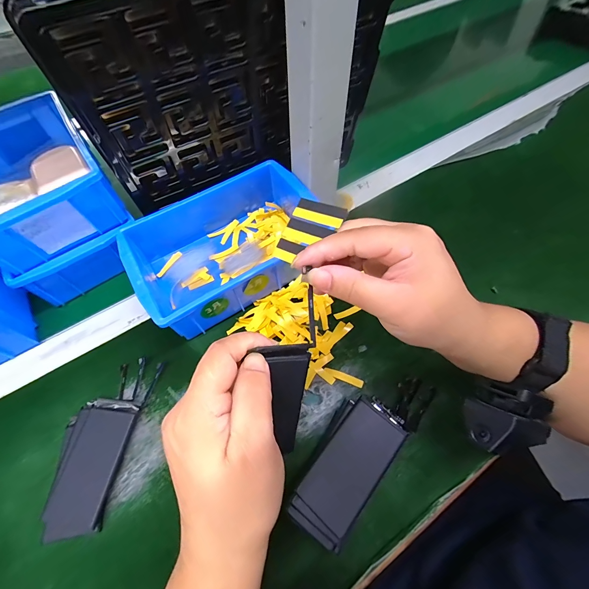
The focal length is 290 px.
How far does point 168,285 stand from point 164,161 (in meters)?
0.130

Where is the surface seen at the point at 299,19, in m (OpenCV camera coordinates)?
(0.004, -0.200, 0.213)

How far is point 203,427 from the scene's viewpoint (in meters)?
0.141

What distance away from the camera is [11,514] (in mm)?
238

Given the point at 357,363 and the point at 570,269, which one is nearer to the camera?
the point at 357,363

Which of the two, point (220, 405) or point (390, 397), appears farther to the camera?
point (390, 397)

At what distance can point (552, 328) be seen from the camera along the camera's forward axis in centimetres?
19.5

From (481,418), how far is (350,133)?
358 mm

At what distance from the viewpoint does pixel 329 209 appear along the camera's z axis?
0.668 ft

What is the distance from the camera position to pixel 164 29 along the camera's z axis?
211 millimetres

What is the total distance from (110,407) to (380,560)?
254mm

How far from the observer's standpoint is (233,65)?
0.821 feet

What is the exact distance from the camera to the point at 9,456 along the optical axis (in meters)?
0.258

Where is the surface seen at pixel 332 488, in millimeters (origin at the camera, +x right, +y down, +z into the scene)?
(27, 139, 210)

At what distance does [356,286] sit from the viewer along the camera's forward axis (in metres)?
0.174

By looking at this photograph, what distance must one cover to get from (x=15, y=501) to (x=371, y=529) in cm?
29.0

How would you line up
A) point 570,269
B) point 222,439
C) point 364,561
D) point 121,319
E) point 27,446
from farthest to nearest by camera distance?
point 570,269, point 121,319, point 27,446, point 364,561, point 222,439

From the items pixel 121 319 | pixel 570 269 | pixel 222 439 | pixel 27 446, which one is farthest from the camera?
pixel 570 269

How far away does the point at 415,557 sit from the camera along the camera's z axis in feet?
0.863

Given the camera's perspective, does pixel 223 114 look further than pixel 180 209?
No

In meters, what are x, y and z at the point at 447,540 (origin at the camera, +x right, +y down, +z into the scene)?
(0.138, 0.221, 0.264)

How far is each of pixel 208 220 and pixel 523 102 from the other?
48.7 cm

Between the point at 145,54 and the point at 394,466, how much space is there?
0.375m
